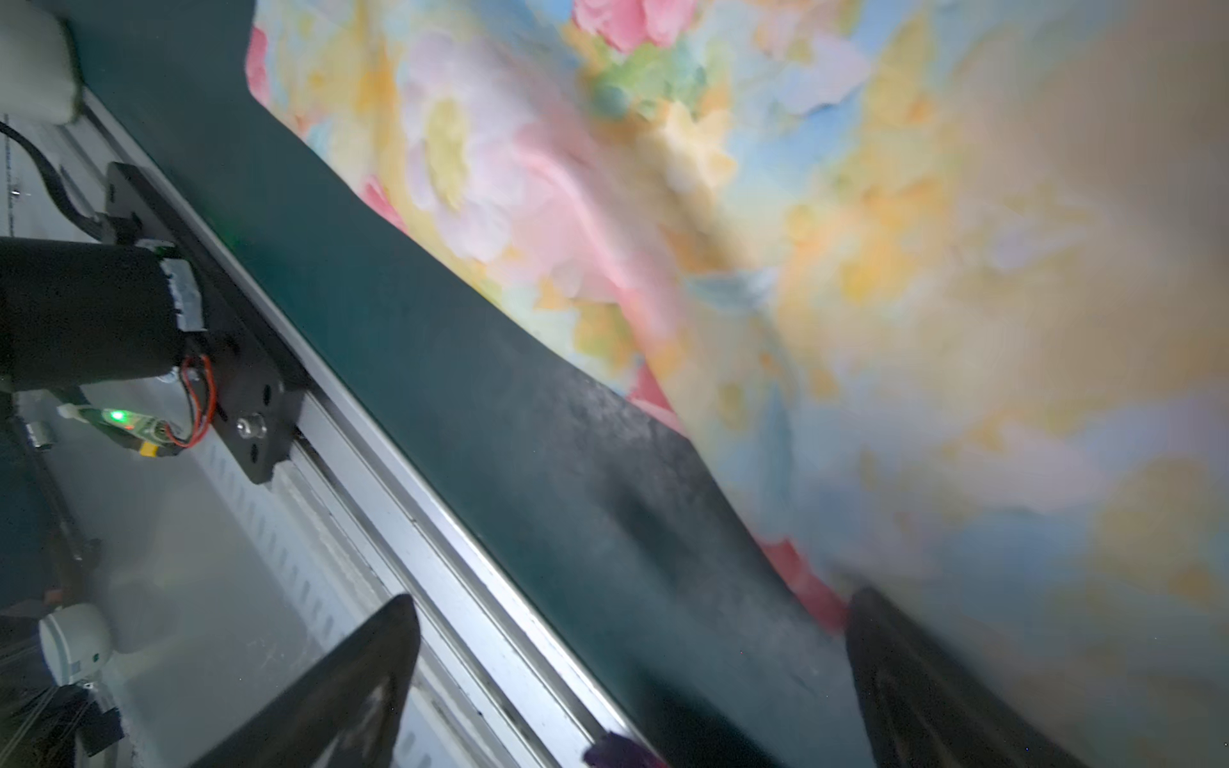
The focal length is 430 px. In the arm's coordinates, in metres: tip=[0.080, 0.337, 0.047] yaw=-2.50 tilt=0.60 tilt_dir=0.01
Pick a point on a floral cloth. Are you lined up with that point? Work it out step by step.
Floral cloth: at (864, 228)
Where the gripper would land if lowered vertically: (684, 544)
Gap right in the picture: about 0.042 m
Gap up in the picture: about 0.080 m
Picture right, in the arm's axes = (cos(yaw), sin(yaw)) = (cos(-2.50), sin(-2.50)) = (-0.801, -0.598)
Picture up, in the arm's axes = (-sin(yaw), cos(yaw)) = (0.598, -0.801)
Move = gap right * picture right + gap up * picture up = 0.042 * (-0.801, -0.598) + 0.080 * (0.598, -0.801) = (0.014, -0.089) m
Goal = tip + move = (0.080, 0.337) + (0.014, -0.089) = (0.094, 0.248) m
Length of the move = sqrt(0.014^2 + (-0.089)^2) = 0.090 m
Lined up (within 0.02 m)? 0.090 >= 0.02, so no
